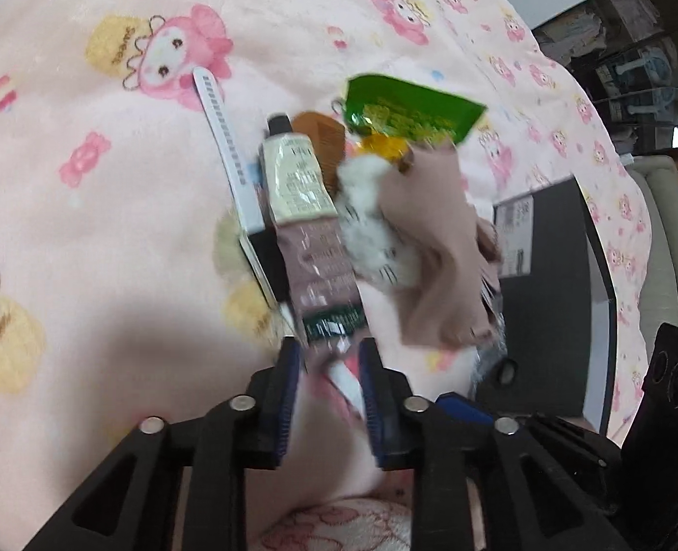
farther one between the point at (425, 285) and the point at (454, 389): point at (454, 389)
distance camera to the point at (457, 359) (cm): 22.2
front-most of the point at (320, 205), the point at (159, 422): point at (159, 422)
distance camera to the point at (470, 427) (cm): 7.1
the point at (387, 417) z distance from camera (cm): 7.9
